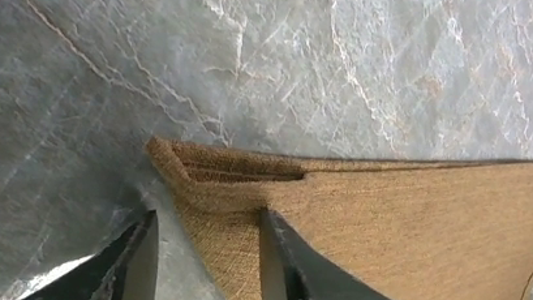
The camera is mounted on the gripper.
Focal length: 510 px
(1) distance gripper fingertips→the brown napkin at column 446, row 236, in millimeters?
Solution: 206 mm
